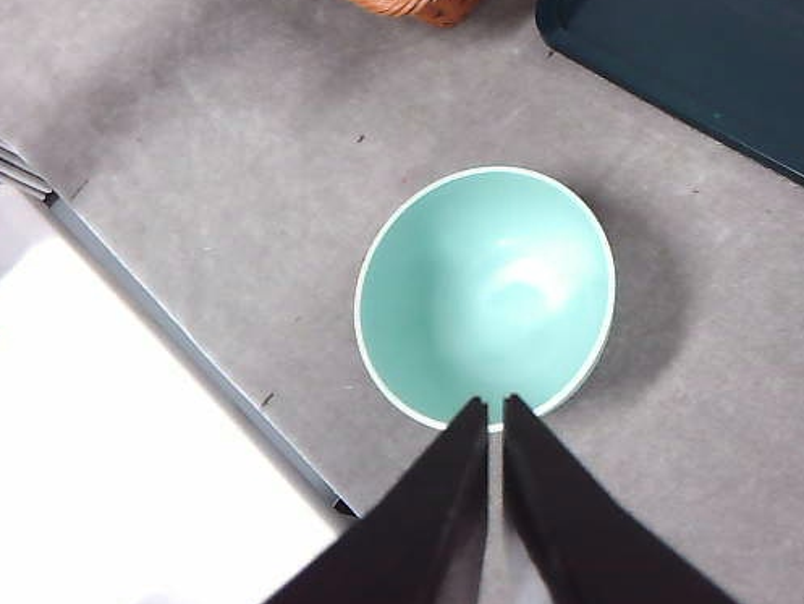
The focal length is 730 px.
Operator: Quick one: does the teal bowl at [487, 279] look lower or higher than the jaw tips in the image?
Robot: higher
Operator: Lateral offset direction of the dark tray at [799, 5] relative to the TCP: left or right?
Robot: right
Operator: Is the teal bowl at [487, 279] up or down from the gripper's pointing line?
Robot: down
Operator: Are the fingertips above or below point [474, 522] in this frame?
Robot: above
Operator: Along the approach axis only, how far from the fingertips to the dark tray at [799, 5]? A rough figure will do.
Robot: 29 centimetres
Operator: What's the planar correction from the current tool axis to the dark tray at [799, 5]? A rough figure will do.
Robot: 16 centimetres right, then 5 centimetres up
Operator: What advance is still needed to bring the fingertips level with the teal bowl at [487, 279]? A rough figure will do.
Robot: 23 centimetres
